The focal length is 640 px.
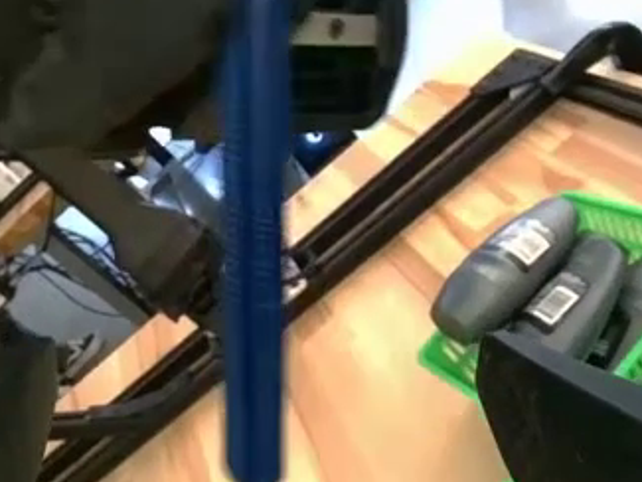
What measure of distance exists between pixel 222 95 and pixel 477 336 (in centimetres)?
32.5

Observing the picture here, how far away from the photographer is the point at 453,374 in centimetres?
42.4

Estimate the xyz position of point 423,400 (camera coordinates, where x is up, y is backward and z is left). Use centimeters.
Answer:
(-11.5, -47.8, -7.2)

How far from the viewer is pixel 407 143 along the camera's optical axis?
27.62 inches

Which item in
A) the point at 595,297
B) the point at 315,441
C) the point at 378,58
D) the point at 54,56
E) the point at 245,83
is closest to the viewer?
the point at 245,83

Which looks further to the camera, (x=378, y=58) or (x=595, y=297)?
(x=595, y=297)

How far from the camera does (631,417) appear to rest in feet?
0.26

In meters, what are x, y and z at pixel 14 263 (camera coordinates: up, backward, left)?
(-0.060, -1.649, 0.834)

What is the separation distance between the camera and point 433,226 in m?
0.60

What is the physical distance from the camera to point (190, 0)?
9.9 centimetres

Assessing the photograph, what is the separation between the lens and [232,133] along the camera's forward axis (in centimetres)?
10.0

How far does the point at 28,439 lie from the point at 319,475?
427 mm

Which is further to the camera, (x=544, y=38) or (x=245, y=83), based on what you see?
(x=544, y=38)

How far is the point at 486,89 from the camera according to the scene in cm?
64.6

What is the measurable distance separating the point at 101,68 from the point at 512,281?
32.8 cm

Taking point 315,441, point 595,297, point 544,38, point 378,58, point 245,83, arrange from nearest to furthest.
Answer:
point 245,83
point 378,58
point 595,297
point 315,441
point 544,38

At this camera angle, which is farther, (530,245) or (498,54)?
(498,54)

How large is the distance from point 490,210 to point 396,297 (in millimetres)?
107

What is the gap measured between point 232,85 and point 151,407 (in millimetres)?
572

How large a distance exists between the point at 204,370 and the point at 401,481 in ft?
0.84

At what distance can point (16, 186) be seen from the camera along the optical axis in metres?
1.55

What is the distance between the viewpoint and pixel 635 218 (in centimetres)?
41.2

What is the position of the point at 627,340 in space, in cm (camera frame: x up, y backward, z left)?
(-5.4, -37.5, -16.4)
